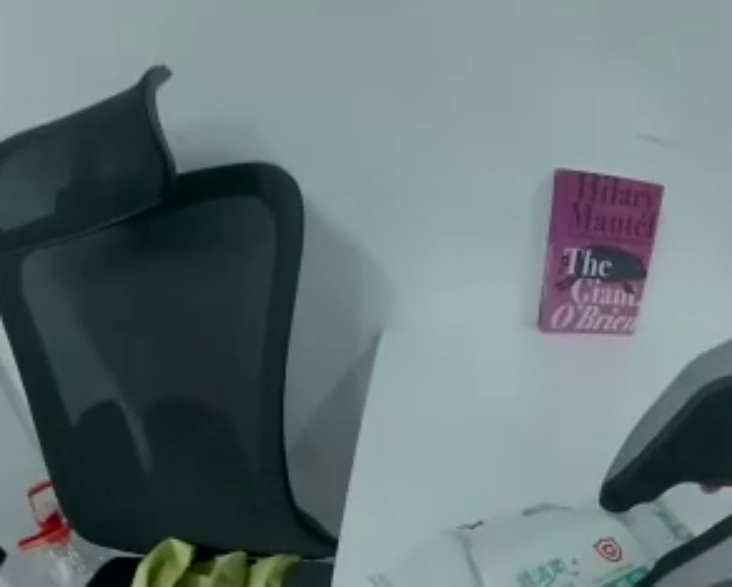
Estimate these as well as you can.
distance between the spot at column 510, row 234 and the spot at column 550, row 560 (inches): 19.4
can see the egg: nope
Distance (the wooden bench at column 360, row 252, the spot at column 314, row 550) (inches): wooden bench not visible
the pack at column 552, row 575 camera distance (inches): 5.4
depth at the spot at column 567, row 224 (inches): 20.6
